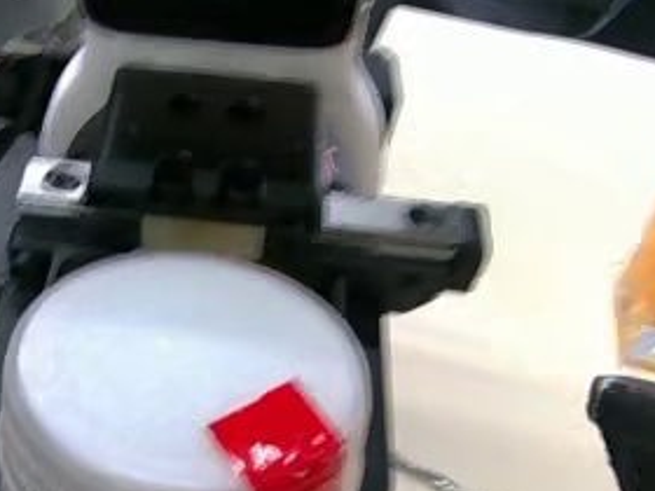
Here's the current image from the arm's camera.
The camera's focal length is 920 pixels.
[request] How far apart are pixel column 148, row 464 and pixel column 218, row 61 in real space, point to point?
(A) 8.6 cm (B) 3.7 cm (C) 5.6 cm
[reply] A
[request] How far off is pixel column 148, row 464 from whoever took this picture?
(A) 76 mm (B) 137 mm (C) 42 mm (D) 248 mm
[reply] A
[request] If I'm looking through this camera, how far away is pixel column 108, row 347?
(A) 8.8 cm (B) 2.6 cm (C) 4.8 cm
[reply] A
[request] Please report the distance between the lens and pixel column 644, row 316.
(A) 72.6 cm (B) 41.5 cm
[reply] B
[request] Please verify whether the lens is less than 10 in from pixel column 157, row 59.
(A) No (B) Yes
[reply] B
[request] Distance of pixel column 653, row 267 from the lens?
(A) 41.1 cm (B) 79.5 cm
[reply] A
